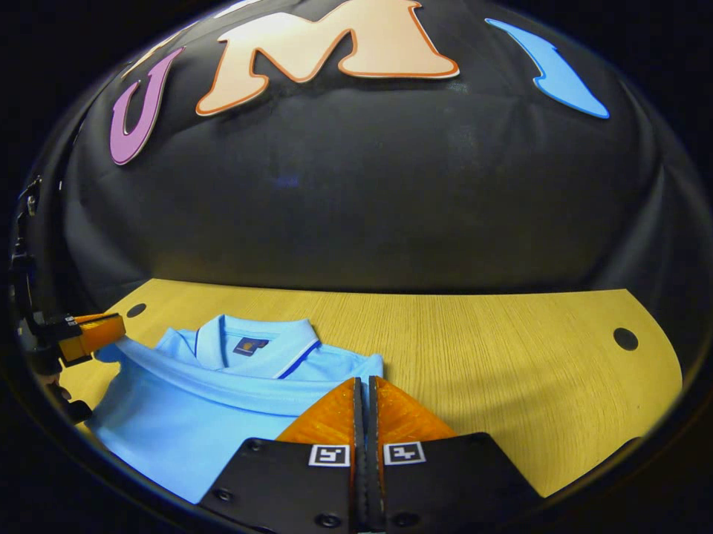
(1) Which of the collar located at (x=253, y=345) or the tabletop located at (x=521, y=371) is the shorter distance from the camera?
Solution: tabletop
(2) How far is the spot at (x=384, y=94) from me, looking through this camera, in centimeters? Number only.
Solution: 21.4
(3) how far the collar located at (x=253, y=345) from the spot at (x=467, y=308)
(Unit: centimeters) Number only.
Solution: 28.9
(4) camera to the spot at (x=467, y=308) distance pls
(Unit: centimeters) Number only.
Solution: 29.6
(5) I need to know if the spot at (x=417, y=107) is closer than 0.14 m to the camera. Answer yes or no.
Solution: no
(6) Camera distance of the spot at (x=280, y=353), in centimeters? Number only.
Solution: 24.3
